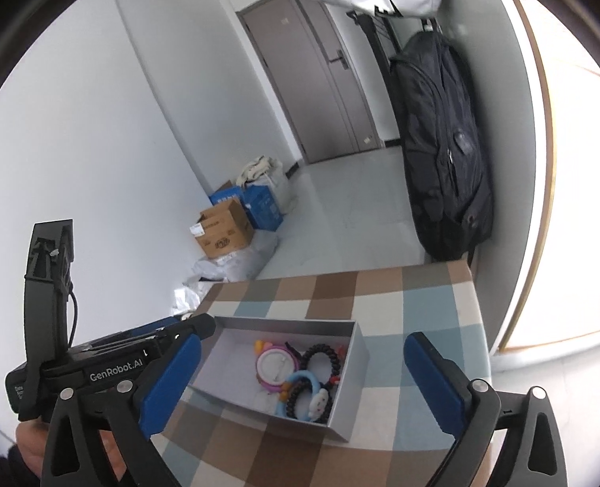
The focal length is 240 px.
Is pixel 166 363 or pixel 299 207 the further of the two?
pixel 299 207

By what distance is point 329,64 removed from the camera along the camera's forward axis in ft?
6.069

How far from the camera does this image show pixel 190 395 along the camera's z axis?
0.255 meters

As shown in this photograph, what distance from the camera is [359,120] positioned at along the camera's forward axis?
7.034ft

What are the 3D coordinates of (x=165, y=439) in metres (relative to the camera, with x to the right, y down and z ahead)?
(-0.176, 0.245, 0.199)

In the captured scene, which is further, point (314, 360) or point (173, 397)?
point (314, 360)

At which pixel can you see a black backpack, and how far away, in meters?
(443, 154), 0.318 meters

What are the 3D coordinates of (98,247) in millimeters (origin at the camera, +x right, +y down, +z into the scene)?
(-863, -4, 783)

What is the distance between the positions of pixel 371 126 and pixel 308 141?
2.262 ft

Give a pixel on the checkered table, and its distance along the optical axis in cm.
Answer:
(416, 303), 25.4 cm

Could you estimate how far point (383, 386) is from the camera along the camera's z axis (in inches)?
7.53

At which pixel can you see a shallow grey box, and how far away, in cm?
(352, 382), 17.3 cm

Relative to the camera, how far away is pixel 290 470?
14.7cm

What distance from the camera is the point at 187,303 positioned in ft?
3.563

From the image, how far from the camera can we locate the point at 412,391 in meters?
0.175

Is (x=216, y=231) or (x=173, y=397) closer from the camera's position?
(x=173, y=397)

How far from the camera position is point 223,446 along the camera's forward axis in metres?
0.183

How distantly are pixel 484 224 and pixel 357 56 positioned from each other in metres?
2.191

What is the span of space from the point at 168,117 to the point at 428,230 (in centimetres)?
144.6

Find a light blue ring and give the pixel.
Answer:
(301, 390)

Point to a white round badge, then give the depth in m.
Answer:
(275,364), 0.236 m

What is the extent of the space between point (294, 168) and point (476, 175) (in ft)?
7.730
